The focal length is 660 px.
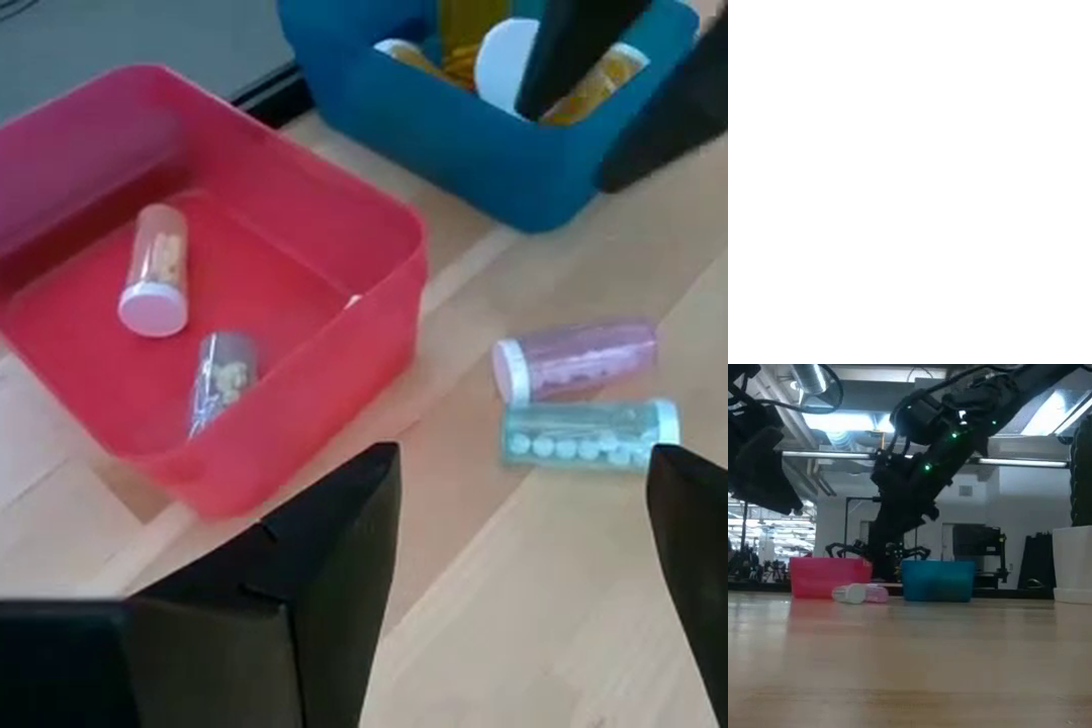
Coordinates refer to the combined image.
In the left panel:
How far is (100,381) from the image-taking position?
0.295m

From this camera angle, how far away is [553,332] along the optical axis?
26.0 centimetres

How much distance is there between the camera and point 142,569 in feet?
0.802

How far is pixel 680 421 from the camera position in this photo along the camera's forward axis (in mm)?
248

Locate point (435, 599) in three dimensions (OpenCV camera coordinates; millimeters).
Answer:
(25, 81, 223)

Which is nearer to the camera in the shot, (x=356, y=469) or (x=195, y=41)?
(x=356, y=469)

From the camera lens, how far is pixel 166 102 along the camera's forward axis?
12.66 inches

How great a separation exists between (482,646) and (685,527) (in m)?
0.144

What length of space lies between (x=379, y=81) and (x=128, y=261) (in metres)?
0.149

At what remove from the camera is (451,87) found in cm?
28.5

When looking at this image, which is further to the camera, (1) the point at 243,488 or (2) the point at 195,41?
(2) the point at 195,41

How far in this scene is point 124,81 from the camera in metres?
0.308

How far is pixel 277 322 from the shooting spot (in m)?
0.305

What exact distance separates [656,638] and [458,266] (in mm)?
183

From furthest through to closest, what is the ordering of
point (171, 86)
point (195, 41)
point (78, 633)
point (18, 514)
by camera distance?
point (195, 41) > point (171, 86) > point (18, 514) > point (78, 633)

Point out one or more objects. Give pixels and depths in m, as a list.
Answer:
- red bin (340, 211): 0.272 m
- teal bottle (588, 433): 0.233 m
- pink bottle (577, 361): 0.247 m
- blue bin (508, 179): 0.299 m
- white cap (155, 311): 0.294 m

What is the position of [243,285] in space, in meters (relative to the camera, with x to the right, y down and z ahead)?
(-0.055, -0.037, 0.321)

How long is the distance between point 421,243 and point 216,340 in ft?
0.333
